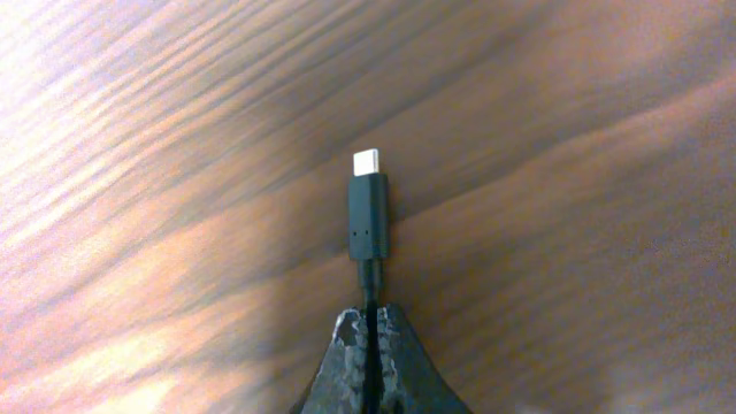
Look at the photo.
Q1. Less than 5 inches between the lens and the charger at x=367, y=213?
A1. Yes.

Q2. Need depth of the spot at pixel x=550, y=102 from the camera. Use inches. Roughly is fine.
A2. 4 inches.

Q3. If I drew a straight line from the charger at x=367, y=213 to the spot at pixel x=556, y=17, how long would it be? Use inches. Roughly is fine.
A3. 3 inches.

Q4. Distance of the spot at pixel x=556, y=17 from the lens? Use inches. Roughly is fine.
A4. 4 inches.

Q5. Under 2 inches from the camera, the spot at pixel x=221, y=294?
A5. No.

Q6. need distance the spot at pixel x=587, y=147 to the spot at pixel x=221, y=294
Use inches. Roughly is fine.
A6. 4 inches.

